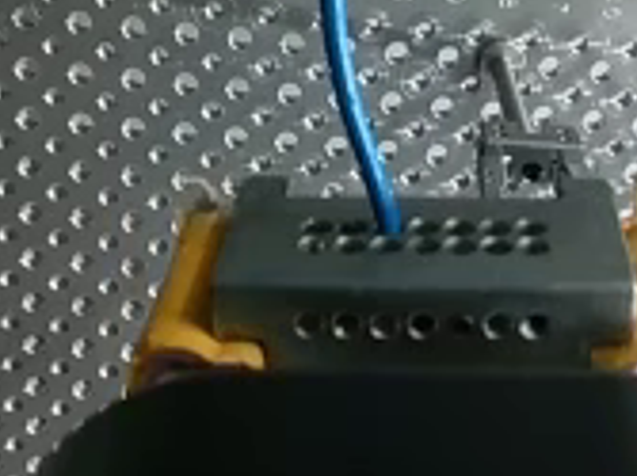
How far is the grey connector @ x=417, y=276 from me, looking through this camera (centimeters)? Roughly 11.6 cm.
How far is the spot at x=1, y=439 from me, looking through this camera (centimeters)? Roughly 52.0 cm.
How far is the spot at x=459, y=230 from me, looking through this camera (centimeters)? Roughly 12.3 cm.
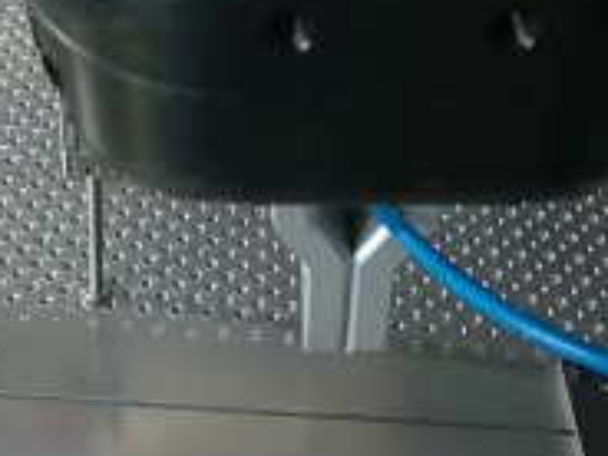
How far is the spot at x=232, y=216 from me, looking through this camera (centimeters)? Roughly 68.0 cm.
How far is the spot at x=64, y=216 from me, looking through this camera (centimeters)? Roughly 65.7 cm.
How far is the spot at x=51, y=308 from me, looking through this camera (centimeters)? Roughly 60.3 cm.
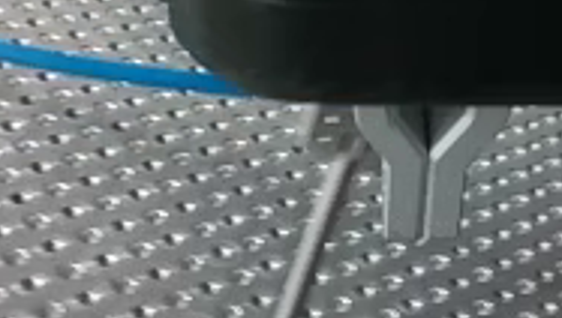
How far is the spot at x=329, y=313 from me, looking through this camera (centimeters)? Roughly 35.4 cm.
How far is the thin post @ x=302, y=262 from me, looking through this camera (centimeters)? Roughly 29.1 cm.
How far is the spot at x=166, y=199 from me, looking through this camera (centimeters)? Roughly 38.3 cm.
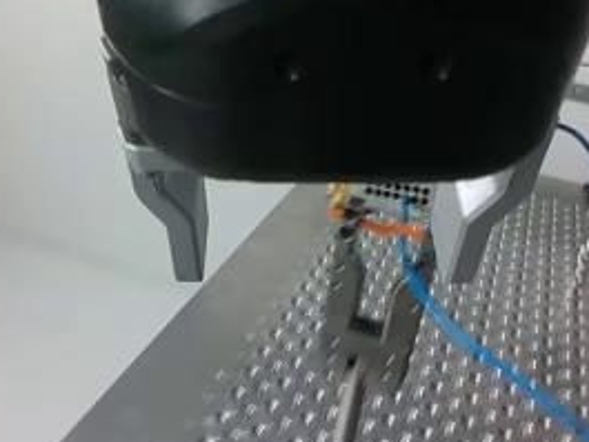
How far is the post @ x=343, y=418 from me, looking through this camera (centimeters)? Roughly 25.5 cm.
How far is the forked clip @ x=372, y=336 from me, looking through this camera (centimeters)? Roughly 23.0 cm.
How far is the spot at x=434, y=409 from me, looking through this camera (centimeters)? Roughly 38.3 cm.
